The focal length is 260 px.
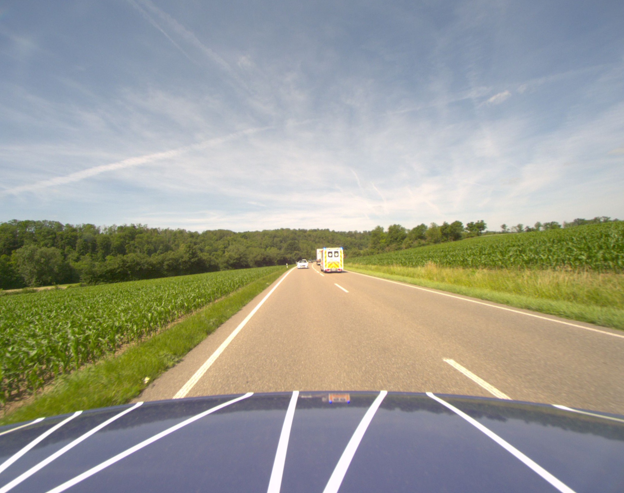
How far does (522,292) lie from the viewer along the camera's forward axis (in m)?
9.93

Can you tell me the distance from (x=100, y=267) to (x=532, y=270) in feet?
301

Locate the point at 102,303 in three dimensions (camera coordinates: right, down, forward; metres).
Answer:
(-13.84, 3.77, 16.12)

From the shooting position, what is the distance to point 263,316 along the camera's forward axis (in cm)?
749

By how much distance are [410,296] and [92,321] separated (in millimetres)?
12401

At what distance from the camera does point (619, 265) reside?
31.3 ft

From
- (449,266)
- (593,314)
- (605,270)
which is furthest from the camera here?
(449,266)

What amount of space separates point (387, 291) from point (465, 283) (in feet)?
12.8

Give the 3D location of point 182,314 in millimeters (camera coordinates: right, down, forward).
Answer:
(-6115, 3182, 11630)

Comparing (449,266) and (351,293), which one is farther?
(449,266)

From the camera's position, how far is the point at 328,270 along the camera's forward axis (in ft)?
84.9

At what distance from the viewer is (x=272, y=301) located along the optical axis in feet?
33.5

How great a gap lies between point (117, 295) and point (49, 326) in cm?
1262

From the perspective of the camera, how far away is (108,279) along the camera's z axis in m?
70.8

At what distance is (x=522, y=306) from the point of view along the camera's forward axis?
771cm

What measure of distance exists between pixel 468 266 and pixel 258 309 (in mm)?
14629

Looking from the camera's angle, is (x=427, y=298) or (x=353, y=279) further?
(x=353, y=279)

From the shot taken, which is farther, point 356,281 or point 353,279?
point 353,279

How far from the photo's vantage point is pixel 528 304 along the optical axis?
7735 millimetres

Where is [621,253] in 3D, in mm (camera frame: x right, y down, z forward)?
(12408, 328, 11289)

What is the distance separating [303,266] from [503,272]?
3345 cm

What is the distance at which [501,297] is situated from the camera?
373 inches

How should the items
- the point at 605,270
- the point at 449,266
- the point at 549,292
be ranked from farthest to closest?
the point at 449,266
the point at 605,270
the point at 549,292
